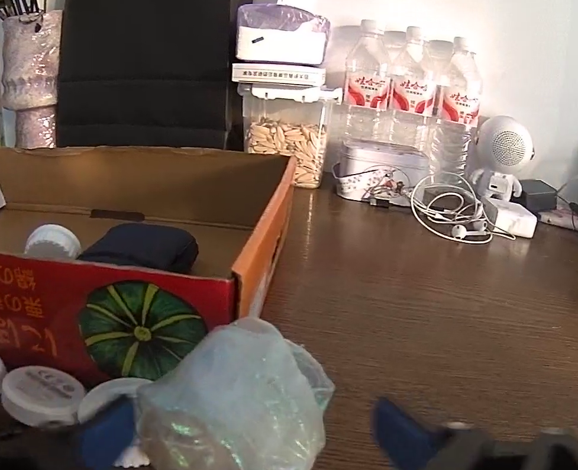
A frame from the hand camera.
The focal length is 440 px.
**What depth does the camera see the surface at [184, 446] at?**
11.8 cm

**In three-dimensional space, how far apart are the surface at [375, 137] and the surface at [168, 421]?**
51.7 cm

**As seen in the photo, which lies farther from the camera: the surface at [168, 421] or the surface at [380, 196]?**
the surface at [380, 196]

